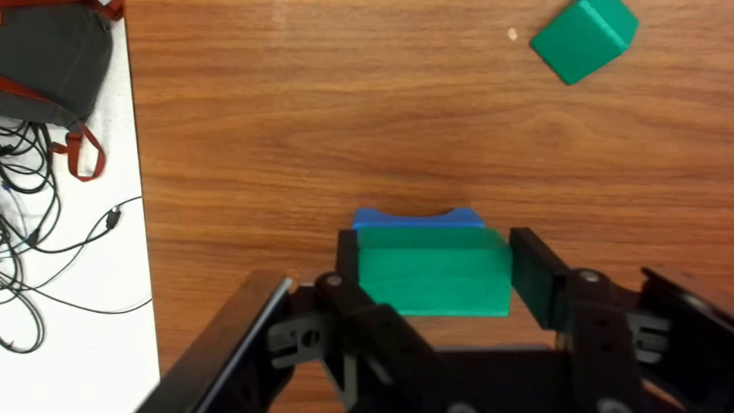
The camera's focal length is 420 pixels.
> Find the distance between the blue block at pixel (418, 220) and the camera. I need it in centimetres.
19.6 centimetres.
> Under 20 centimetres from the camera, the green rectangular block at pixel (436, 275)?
Yes.
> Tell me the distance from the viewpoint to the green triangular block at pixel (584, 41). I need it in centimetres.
18.0 centimetres.
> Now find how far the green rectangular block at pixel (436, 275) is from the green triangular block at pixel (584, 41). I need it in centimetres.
11.9 centimetres.
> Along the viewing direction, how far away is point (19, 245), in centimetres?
103.2 centimetres.
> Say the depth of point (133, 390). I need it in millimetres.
1110 millimetres.
